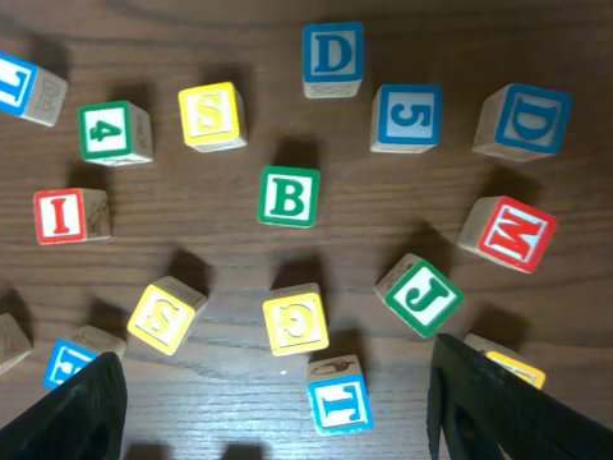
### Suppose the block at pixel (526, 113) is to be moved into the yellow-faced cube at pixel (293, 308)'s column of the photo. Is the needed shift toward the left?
Yes

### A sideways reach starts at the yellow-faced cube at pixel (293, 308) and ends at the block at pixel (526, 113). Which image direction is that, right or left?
Right

